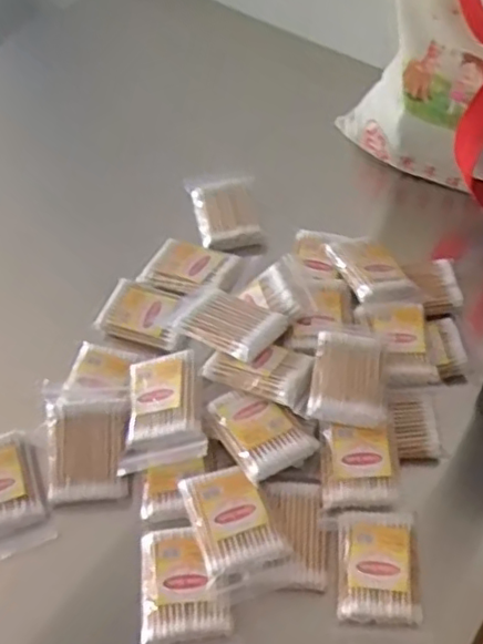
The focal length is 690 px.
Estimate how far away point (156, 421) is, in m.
0.507
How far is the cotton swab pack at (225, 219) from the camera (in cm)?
65.8
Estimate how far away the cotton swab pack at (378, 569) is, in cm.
47.9
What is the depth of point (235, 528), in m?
0.467
